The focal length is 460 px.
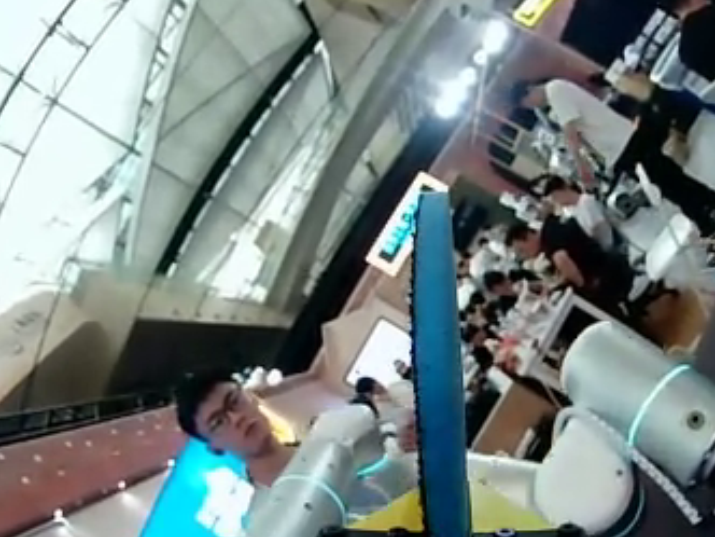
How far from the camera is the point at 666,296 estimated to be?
245.7 centimetres

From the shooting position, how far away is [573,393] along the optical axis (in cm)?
39.8

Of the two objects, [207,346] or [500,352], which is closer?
[500,352]

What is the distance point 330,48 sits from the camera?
587.7 cm

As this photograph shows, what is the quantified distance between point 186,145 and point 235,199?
1162 mm

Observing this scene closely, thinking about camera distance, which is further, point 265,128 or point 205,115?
point 265,128

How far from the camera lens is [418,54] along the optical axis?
6.08m

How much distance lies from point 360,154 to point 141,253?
11.186 feet

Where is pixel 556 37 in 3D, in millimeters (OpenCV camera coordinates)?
(2629, -3396, 5440)

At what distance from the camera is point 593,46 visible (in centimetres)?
508.7

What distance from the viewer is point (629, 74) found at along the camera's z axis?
4.12 metres

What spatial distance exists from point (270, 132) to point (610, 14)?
487.6 centimetres

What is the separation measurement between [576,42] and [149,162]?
5627 mm

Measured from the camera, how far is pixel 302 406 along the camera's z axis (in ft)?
21.73

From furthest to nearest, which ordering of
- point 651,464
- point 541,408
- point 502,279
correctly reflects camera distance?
point 502,279 → point 541,408 → point 651,464

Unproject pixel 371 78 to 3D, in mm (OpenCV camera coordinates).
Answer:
(99, -2677, 6042)

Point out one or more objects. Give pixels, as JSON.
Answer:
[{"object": "insole", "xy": [433, 372]}]

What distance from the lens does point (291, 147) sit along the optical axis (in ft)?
20.96
